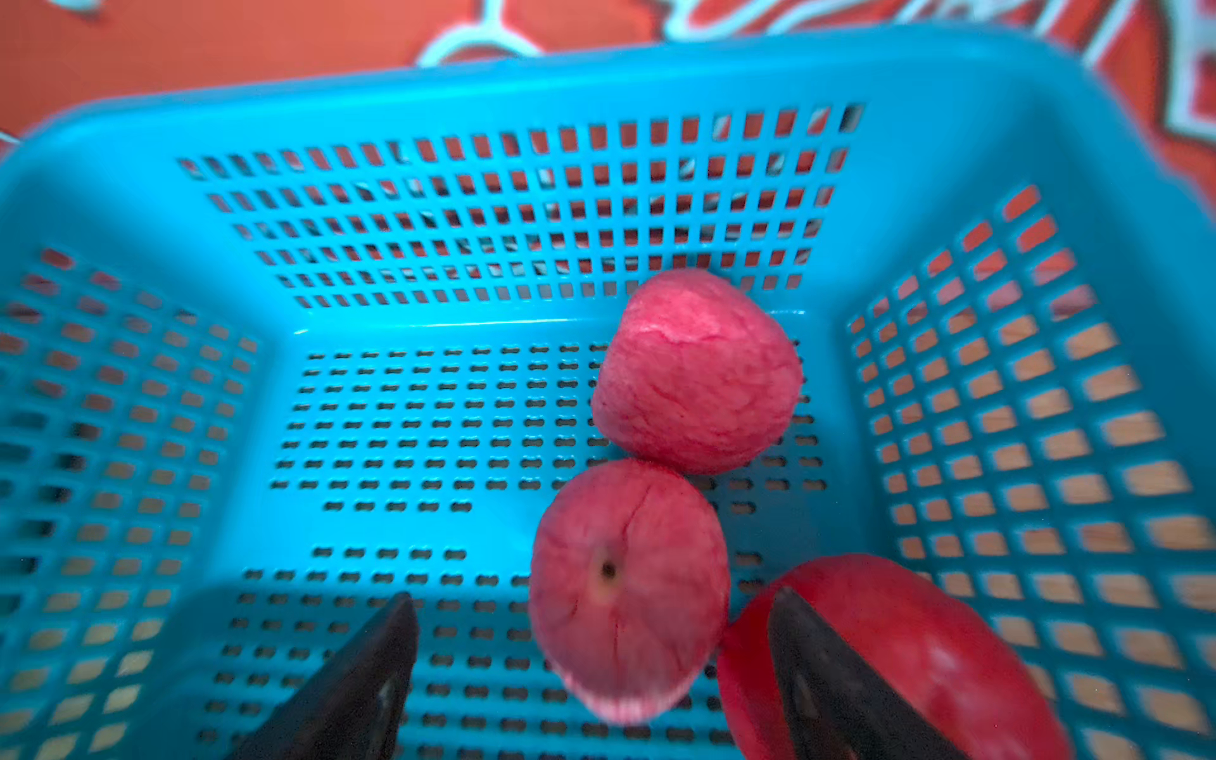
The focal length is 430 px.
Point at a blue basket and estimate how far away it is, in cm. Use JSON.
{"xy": [318, 280], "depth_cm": 20.7}
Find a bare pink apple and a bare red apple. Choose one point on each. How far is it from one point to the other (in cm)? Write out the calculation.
Bare pink apple: pixel (631, 574), depth ≈ 11.4 cm
Bare red apple: pixel (694, 399), depth ≈ 13.5 cm
Offset across the image ≈ 4.7 cm
Depth offset = 13.5 - 11.4 = 2.1 cm
Distance = √(offset across the image² + depth offset²) = √(4.7² + 2.1²) = 5.1 cm
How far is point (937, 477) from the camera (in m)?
0.15
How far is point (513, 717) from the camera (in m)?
0.16
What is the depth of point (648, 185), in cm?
16.2
